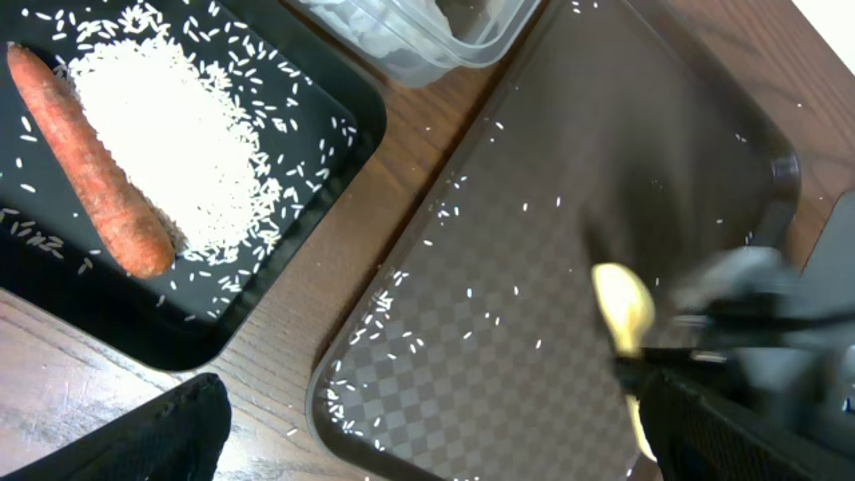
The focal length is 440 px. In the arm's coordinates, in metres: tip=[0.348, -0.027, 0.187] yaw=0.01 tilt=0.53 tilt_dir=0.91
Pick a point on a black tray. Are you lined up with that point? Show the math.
Black tray: at (167, 334)
Going straight down, the gripper lands at: (324, 278)
Gap right in the picture ≈ -0.088 m
Gap up in the picture ≈ -0.028 m
Picture right, in the arm's axes = (cos(yaw), sin(yaw)) = (cos(0.01), sin(0.01)) = (1.000, 0.010)
Picture up, in the arm's axes = (-sin(yaw), cos(yaw)) = (-0.010, 1.000)
Move = gap right * picture right + gap up * picture up = -0.088 * (1.000, 0.010) + (-0.028) * (-0.010, 1.000) = (-0.088, -0.029) m
Goal = tip + move = (0.348, -0.027) + (-0.088, -0.029) = (0.260, -0.056) m
Distance to move = sqrt((-0.088)^2 + (-0.029)^2) = 0.093 m
Lined up (within 0.02 m)? 0.093 >= 0.02, so no
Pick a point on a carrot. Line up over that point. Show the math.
Carrot: at (128, 227)
Going straight down, the gripper lands at: (324, 278)
Gap right in the picture ≈ -0.101 m
Gap up in the picture ≈ 0.034 m
Picture right, in the arm's axes = (cos(yaw), sin(yaw)) = (cos(0.01), sin(0.01)) = (1.000, 0.010)
Picture up, in the arm's axes = (-sin(yaw), cos(yaw)) = (-0.010, 1.000)
Move = gap right * picture right + gap up * picture up = -0.101 * (1.000, 0.010) + 0.034 * (-0.010, 1.000) = (-0.101, 0.033) m
Goal = tip + move = (0.348, -0.027) + (-0.101, 0.033) = (0.247, 0.006) m
Distance to move = sqrt((-0.101)^2 + 0.033^2) = 0.106 m
Already lined up (within 0.02 m)? 0.106 >= 0.02, so no
